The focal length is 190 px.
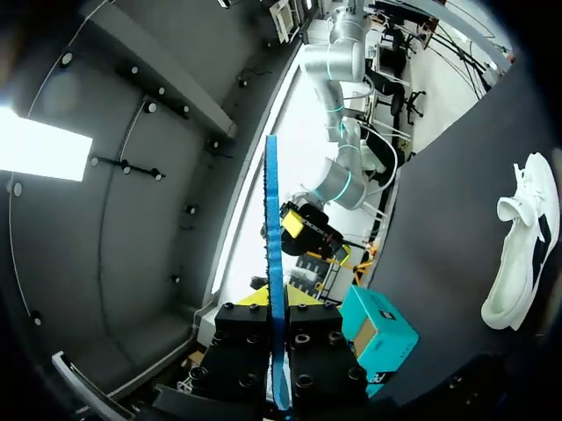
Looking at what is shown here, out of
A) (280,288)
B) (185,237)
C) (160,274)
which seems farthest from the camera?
(185,237)

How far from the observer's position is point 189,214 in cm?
311.5

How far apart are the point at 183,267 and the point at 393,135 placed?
15.207ft

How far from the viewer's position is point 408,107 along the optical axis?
2.106 m

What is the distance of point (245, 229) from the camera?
138.23 inches

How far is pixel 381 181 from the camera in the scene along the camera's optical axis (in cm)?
226.7

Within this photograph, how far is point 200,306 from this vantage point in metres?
3.230

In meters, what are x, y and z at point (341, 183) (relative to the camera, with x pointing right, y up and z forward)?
(0.171, 0.087, 0.489)

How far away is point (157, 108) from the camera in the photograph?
1653 mm

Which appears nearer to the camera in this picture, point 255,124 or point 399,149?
point 399,149

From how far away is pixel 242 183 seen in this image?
3131 mm

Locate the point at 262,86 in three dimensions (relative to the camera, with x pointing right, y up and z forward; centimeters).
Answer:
(-35.4, 267.6, 316.5)

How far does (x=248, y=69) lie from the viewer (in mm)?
2980

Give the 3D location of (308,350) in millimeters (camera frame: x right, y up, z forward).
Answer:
(12, -56, 61)

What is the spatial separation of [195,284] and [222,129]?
293.7 cm

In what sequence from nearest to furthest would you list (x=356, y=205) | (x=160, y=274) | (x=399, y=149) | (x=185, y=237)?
(x=356, y=205), (x=399, y=149), (x=160, y=274), (x=185, y=237)

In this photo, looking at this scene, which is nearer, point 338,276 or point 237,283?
point 338,276

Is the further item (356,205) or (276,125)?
(276,125)

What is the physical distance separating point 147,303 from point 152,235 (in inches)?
51.23

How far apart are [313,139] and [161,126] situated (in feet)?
8.591

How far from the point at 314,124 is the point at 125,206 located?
3454 millimetres

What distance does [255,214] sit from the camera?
3.473 meters

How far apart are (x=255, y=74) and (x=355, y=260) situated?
14.123 ft
